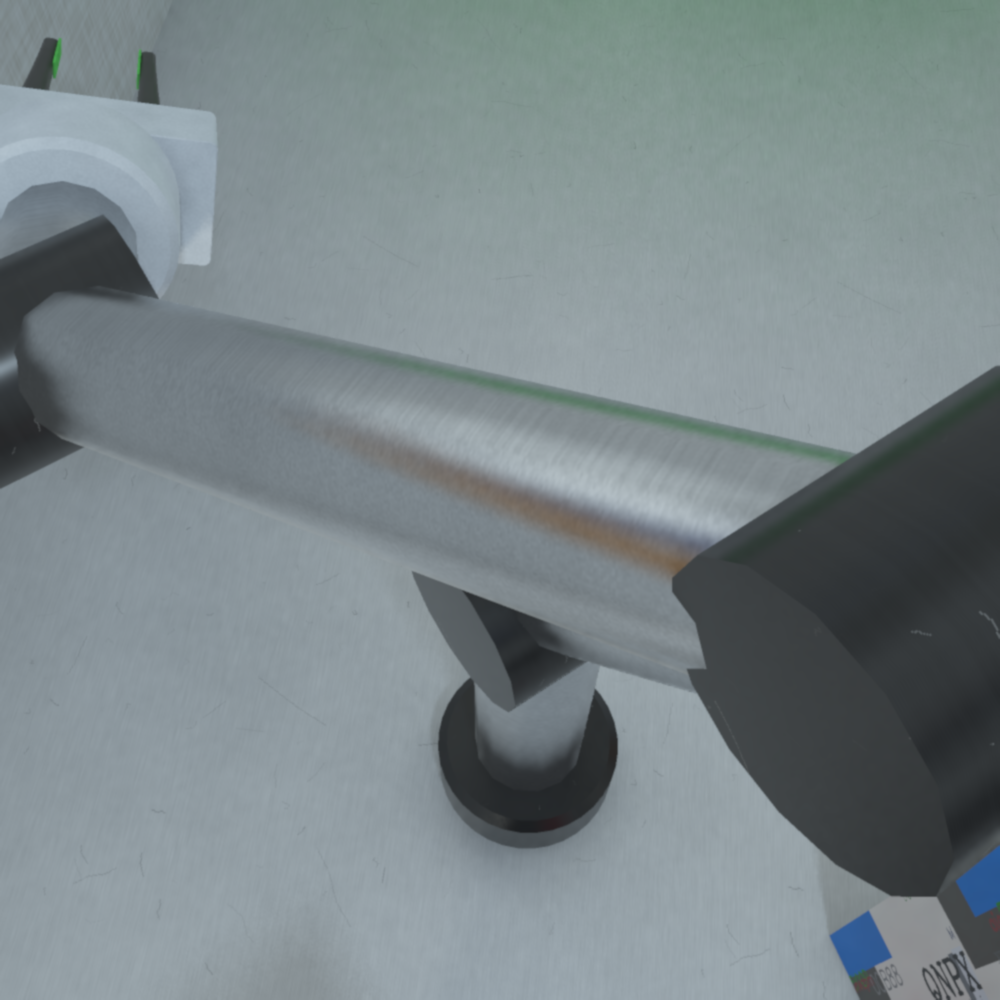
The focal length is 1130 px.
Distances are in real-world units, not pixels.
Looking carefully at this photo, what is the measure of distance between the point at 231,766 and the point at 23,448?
235 millimetres

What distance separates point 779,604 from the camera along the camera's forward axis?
15.3cm

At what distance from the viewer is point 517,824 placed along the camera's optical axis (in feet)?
1.516

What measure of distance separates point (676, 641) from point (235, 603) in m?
0.393

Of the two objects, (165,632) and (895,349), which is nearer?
(165,632)

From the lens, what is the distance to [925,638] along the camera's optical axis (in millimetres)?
145

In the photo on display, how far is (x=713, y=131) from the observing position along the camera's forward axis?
0.716 meters

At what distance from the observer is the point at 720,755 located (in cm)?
51.2

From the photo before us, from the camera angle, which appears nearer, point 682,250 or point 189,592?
point 189,592

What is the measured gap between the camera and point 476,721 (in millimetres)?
450

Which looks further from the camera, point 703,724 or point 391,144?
point 391,144

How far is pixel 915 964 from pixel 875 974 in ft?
0.141

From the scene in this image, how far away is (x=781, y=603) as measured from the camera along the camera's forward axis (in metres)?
0.153

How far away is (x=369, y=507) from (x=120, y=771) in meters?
0.336

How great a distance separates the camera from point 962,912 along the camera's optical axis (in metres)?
0.353

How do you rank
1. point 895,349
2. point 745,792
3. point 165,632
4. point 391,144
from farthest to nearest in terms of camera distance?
1. point 391,144
2. point 895,349
3. point 165,632
4. point 745,792

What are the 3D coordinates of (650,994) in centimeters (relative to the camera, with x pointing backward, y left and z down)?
(-46.1, -6.1, 20.2)

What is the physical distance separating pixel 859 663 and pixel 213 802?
1.347 ft

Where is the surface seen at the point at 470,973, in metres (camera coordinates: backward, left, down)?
(-0.464, 0.012, 0.195)

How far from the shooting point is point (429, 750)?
1.678 feet

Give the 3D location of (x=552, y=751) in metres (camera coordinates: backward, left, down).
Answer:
(-0.426, -0.020, 0.095)

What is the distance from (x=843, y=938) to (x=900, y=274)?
0.380 metres

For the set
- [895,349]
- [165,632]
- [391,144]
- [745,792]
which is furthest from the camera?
[391,144]
